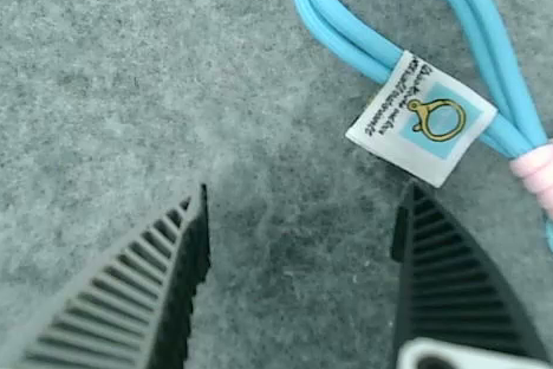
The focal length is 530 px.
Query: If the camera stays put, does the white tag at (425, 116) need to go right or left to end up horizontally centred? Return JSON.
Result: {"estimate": "left"}
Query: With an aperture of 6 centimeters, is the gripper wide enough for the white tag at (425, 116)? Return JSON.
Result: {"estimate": true}
